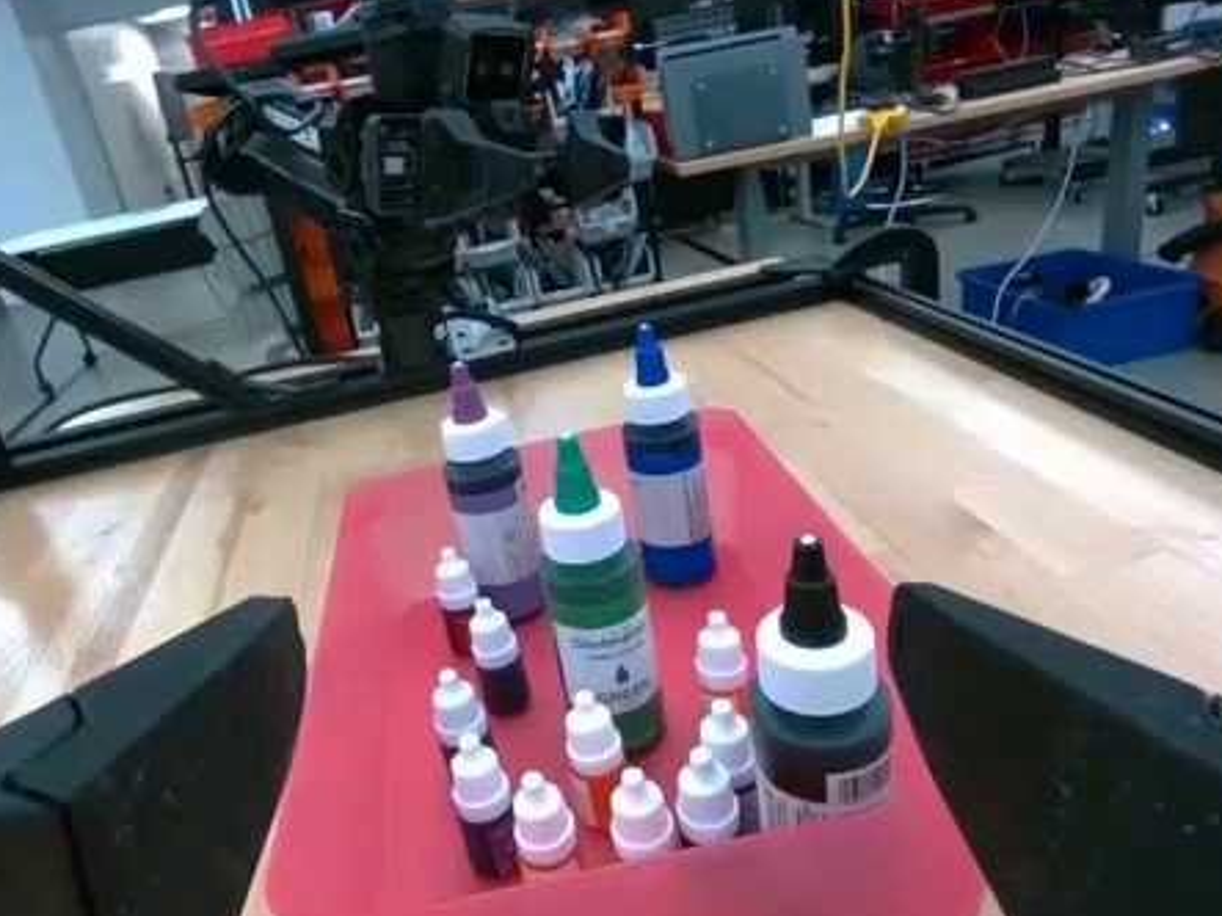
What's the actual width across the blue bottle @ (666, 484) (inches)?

1.3 in.

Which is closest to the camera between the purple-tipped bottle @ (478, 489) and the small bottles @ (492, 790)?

The small bottles.

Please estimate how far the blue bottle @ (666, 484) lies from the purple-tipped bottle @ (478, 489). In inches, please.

3.2 in.

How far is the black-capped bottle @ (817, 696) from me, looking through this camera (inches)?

7.9 in.

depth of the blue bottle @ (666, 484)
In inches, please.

15.4 in.

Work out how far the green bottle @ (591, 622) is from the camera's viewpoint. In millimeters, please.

293 mm.

